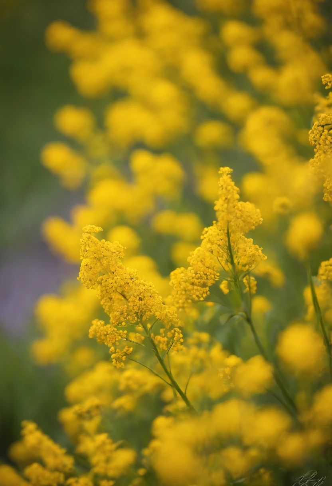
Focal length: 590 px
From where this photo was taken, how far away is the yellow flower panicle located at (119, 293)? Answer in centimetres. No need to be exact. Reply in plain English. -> Measured from the camera, the yellow flower panicle located at (119, 293) is 32 cm away.
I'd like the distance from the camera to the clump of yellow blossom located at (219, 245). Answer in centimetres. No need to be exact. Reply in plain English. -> The distance from the camera to the clump of yellow blossom located at (219, 245) is 34 cm.
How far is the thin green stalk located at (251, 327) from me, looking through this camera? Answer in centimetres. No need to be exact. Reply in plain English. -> The z-distance from the camera to the thin green stalk located at (251, 327) is 34 cm.
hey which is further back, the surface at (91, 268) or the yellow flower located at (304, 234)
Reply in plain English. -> Between the surface at (91, 268) and the yellow flower located at (304, 234), the one lying at greater depth is the yellow flower located at (304, 234).
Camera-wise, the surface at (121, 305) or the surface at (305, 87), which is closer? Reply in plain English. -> Weighing the surface at (121, 305) against the surface at (305, 87) for camera distance, the nearer is the surface at (121, 305).
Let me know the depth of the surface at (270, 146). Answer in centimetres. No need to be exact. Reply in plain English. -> The camera is separated from the surface at (270, 146) by 50 cm.
